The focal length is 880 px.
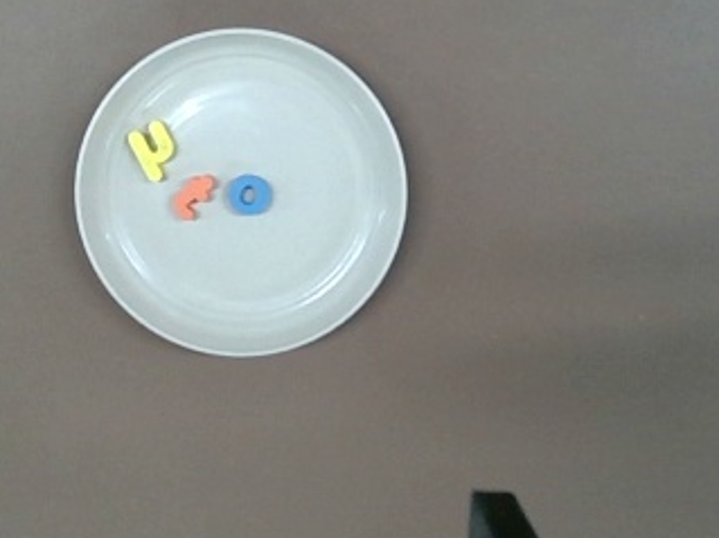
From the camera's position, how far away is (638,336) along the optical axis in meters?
0.578

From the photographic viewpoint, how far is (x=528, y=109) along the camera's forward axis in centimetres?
54.3

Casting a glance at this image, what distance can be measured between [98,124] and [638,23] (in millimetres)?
334

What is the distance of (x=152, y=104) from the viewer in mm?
516

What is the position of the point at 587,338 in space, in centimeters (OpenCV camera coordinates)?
(14.3, 4.3, 57.6)

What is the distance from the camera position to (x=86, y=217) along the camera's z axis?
51.6cm

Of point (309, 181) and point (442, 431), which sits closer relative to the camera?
point (309, 181)

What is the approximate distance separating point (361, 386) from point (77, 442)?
0.621ft

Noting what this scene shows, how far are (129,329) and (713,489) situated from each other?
39.4 cm

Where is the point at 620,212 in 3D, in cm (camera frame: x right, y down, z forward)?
(16.2, -3.6, 56.0)

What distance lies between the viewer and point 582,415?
23.08 inches

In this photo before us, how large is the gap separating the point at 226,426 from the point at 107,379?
0.083 metres

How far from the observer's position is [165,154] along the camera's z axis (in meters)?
0.523

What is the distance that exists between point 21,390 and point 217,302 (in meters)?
0.143

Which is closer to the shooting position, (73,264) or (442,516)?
(73,264)

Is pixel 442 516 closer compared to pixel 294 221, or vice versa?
pixel 294 221

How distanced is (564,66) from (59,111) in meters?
0.313

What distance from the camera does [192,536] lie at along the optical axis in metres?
0.587

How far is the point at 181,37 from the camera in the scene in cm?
51.8

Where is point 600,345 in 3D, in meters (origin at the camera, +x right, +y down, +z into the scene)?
(0.152, 0.047, 0.577)

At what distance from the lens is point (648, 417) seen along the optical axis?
1.935 ft
